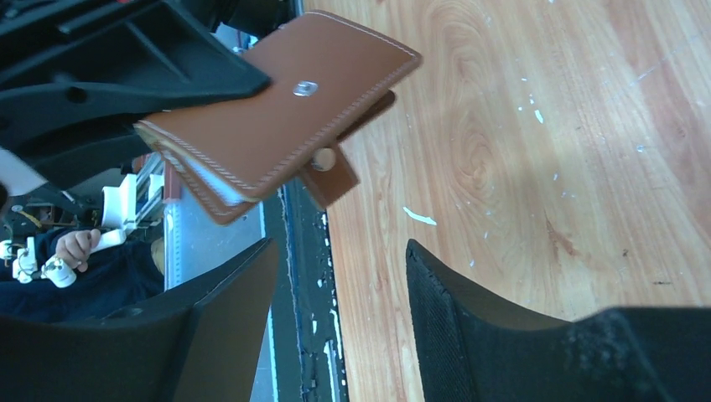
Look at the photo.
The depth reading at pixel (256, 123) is 14.3 centimeters.
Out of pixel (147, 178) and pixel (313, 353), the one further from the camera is pixel (147, 178).
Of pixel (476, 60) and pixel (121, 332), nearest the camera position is pixel (121, 332).
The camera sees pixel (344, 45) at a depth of 16.7 centimeters.
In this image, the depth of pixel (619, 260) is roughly 17.8 centimeters.
